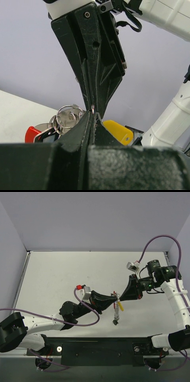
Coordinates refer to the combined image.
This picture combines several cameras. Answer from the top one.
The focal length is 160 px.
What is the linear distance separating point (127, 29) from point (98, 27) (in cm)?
47.8

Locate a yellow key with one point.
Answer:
[116,131]

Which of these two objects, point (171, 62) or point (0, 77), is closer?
point (171, 62)

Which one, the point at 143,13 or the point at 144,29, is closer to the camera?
the point at 143,13

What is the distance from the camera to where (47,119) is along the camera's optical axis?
0.639 m

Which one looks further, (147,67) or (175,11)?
(147,67)

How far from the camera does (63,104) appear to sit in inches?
30.41

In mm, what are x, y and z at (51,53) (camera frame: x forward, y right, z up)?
(696, -194, 184)

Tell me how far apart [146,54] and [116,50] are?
0.456m

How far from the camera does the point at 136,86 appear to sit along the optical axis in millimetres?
663

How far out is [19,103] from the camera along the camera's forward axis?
2.261ft

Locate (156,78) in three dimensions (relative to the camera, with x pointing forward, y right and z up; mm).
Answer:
(635, 253, 66)

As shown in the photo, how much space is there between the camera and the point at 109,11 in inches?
7.23

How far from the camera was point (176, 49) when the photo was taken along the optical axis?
0.581m

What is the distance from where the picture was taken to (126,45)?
614mm

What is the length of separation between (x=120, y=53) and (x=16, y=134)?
46.9 centimetres

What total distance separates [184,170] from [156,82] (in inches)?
25.89

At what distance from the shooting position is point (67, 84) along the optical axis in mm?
729
